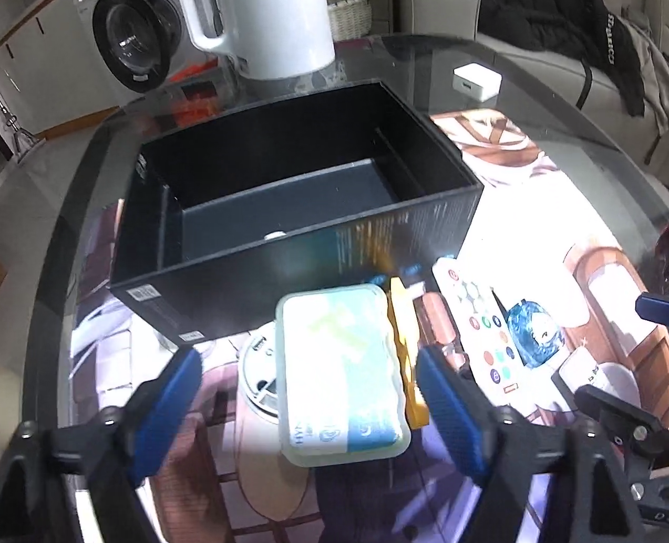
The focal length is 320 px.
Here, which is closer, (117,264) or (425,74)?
(117,264)

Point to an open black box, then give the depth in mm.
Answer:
(295, 206), 224 mm

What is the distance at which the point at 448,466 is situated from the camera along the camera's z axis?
0.133 m

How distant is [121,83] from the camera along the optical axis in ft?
3.206

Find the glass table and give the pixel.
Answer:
(575, 123)

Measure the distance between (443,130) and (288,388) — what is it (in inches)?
10.38

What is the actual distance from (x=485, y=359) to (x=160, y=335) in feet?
0.611

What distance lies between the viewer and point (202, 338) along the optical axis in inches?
6.72

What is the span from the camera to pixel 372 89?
0.632ft

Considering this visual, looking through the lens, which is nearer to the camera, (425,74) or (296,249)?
(296,249)

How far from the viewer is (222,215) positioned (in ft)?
0.736

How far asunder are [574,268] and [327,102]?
0.686 ft

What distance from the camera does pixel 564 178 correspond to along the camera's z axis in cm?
23.6

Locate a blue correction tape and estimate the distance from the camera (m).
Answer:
[535,332], 0.149 m

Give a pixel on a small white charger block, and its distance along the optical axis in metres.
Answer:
(477, 80), 0.301 metres

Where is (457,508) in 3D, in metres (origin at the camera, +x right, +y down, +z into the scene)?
(0.064, 0.118, 0.120)

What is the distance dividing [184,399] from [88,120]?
1988 millimetres

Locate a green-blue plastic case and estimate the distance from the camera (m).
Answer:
(340, 375), 0.130 m

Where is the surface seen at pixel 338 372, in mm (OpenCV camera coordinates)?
(2, 42, 131)

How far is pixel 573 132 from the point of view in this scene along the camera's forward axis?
0.282 metres

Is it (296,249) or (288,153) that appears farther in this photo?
(288,153)

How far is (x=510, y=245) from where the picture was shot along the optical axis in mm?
201
